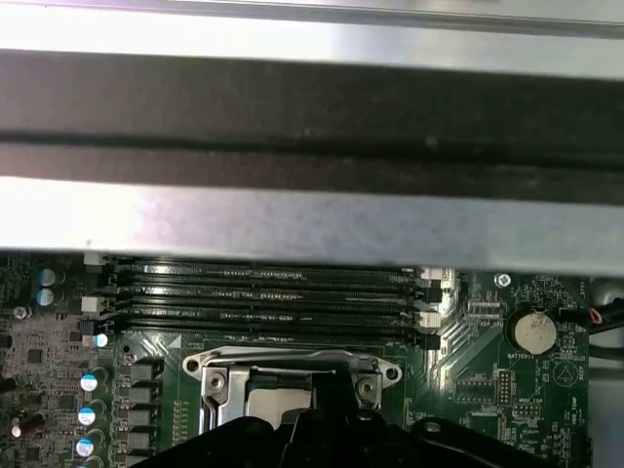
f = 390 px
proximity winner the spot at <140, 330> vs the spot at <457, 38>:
spot at <140, 330>
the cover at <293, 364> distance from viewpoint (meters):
0.179
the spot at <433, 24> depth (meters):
0.216
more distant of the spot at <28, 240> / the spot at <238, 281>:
spot at <238, 281>
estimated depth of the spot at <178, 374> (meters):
0.181
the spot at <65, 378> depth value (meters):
0.180
